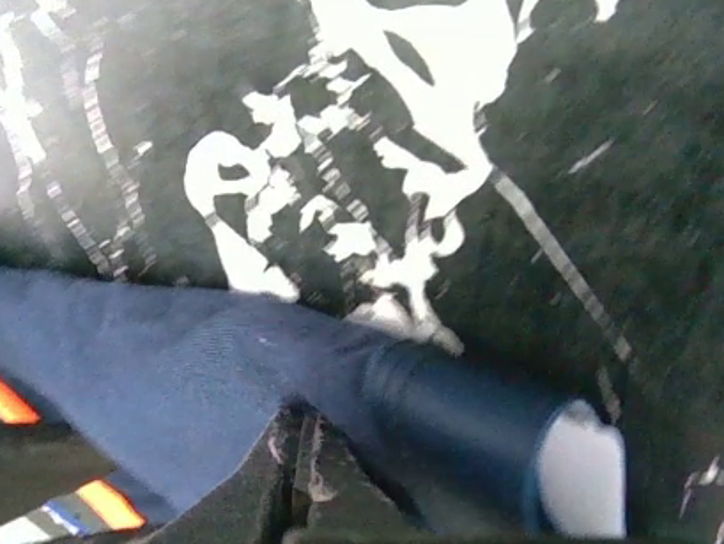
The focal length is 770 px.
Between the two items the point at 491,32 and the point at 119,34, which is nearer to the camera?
the point at 491,32

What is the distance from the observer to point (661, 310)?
0.321 feet

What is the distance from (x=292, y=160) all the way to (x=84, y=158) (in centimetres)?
5.9

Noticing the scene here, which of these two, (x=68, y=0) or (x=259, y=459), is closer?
(x=259, y=459)

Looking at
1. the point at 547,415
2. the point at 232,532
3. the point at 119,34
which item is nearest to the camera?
the point at 232,532

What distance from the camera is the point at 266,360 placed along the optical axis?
13.9cm

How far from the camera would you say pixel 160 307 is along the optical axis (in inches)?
6.43

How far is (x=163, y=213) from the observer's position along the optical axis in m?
0.153

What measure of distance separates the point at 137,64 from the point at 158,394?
2.71 inches

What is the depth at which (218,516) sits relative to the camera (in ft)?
0.289

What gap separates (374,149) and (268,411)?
0.185 feet

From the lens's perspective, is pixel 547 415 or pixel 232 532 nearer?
pixel 232 532

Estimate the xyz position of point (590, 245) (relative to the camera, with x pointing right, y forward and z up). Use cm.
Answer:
(2.9, 9.8, 0.3)

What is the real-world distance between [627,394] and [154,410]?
10.1 centimetres

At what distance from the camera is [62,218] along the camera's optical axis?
18.0cm

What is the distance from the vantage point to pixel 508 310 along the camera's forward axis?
11.3 centimetres

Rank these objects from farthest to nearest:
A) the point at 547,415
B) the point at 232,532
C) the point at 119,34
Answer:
the point at 119,34 > the point at 547,415 > the point at 232,532

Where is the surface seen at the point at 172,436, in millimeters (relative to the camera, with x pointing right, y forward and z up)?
(-41, 163, -36)

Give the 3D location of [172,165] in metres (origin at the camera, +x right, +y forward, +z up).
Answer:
(-0.035, 0.142, 0.019)

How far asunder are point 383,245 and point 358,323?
0.021m

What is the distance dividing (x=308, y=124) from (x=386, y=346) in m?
0.037

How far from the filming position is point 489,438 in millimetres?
108

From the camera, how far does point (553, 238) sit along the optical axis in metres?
0.101
